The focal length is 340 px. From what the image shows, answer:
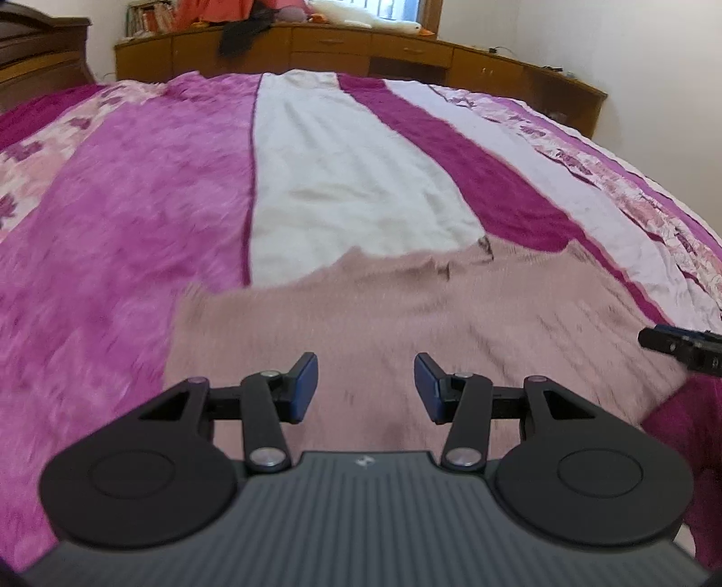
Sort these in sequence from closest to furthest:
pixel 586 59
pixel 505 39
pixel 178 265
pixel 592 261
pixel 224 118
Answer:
pixel 178 265 → pixel 592 261 → pixel 224 118 → pixel 586 59 → pixel 505 39

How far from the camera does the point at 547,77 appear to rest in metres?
1.852

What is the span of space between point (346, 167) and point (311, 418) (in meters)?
0.380

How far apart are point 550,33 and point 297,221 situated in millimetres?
2888

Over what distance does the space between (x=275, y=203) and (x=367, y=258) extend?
134mm

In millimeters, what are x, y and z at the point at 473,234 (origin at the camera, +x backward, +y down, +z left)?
(-391, -53, -130)

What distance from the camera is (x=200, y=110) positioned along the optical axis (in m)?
0.697

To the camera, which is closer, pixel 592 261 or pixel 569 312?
pixel 569 312

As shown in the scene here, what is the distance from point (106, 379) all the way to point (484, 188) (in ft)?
1.745

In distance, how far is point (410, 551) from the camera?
1.46 inches

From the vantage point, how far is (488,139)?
0.712 metres

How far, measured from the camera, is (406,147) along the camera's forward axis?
1.883 feet

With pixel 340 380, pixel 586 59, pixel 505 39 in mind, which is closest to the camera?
pixel 340 380

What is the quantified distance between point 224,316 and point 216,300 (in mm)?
19

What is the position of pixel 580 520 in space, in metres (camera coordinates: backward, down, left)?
(-0.036, 0.041, -0.036)

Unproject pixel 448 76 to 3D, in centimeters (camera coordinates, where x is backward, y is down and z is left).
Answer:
(-208.7, -147.5, -60.2)

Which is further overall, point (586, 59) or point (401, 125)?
point (586, 59)

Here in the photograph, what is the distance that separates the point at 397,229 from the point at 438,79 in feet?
7.494

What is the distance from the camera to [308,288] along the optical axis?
27.4 cm

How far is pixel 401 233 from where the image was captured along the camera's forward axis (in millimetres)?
368

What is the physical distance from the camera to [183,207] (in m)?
0.353

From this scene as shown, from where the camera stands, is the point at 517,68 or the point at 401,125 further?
the point at 517,68

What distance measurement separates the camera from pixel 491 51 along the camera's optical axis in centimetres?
231.1
